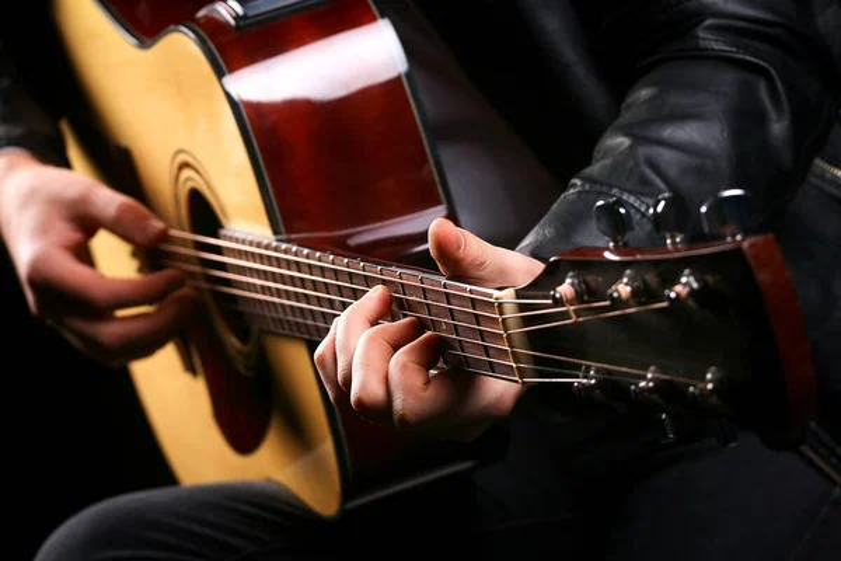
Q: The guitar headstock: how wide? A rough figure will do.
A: 8cm
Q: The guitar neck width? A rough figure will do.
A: 4cm
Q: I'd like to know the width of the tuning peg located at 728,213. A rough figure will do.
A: 2cm
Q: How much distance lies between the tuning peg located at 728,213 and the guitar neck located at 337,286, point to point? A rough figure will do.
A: 24cm
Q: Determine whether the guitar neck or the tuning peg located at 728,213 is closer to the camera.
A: The tuning peg
